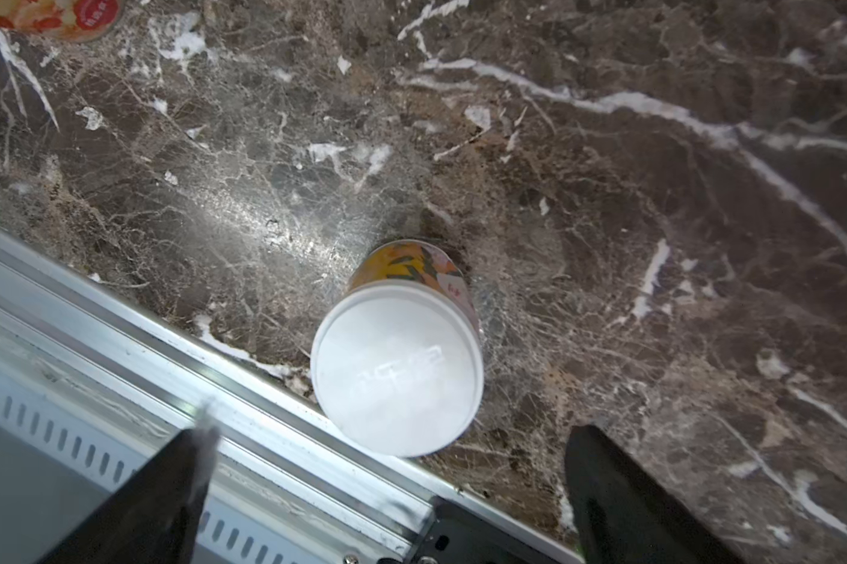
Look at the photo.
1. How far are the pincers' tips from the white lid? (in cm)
Around 5.7 cm
